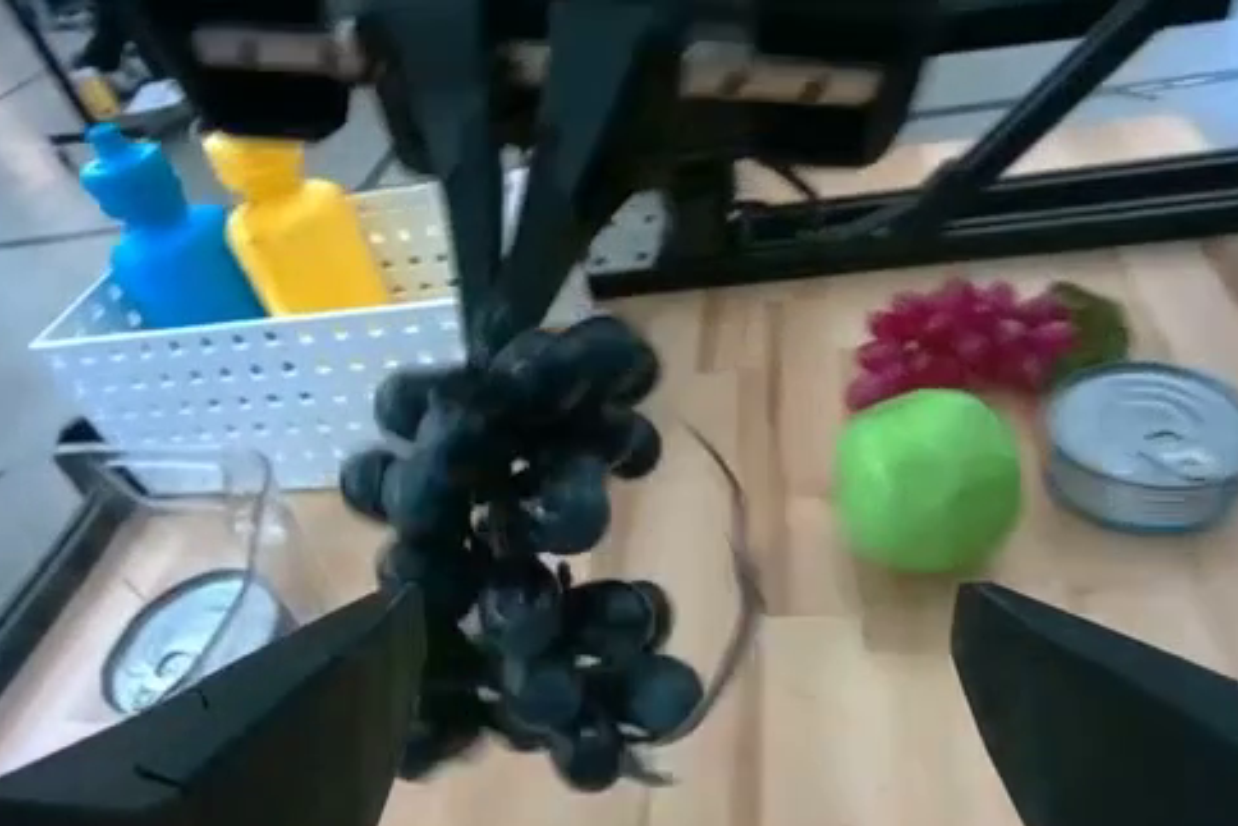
Distance of the green apple at column 927, row 476 from the lens? 33.5 cm
Tell me the width of the green apple at column 927, row 476 in the real world. 7.5 cm
Find the distance between the yellow bottle at column 295, row 233 and the camera. 46.9 cm
